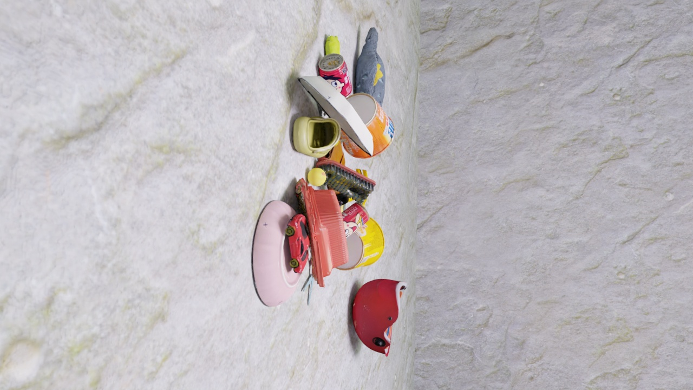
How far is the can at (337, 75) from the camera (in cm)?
117.3
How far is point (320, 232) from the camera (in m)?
0.94
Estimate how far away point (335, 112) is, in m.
1.04
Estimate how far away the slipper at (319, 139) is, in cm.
105.7
